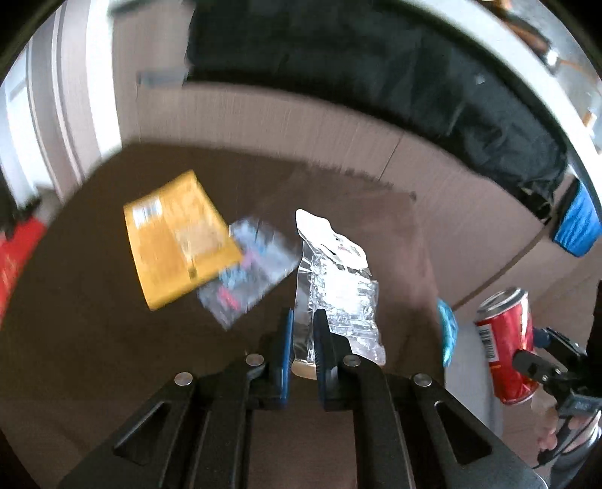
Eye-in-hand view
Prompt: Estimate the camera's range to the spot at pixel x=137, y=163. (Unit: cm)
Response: 25.7cm

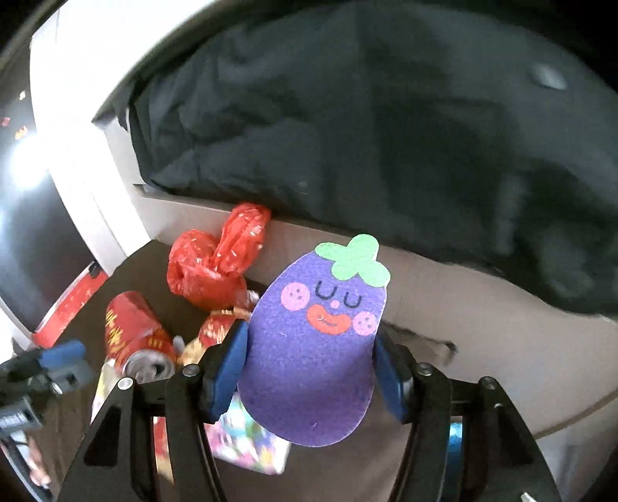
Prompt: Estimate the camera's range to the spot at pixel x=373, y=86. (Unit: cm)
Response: 8.9cm

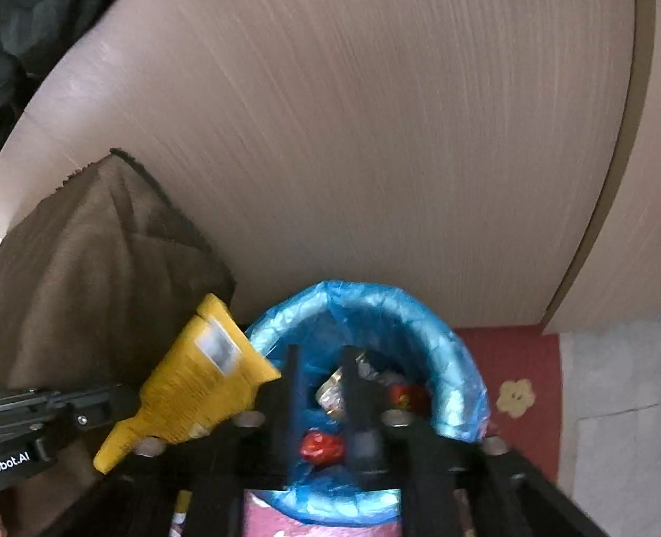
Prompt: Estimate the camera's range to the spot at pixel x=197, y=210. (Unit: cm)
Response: 27.5cm

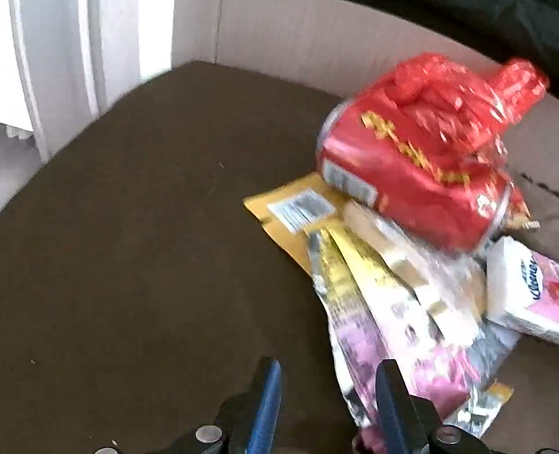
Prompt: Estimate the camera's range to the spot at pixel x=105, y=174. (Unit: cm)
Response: 20.7cm

